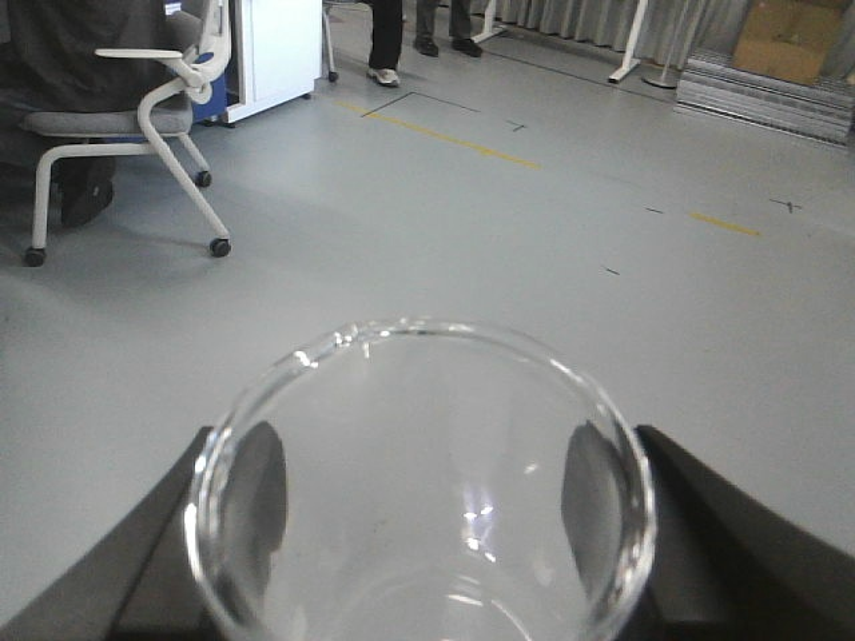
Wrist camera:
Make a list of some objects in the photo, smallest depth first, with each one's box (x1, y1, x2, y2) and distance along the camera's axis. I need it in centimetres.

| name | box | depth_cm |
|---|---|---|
| white office chair | [24, 0, 231, 267] | 177.6 |
| white cabinet | [224, 0, 322, 123] | 297.4 |

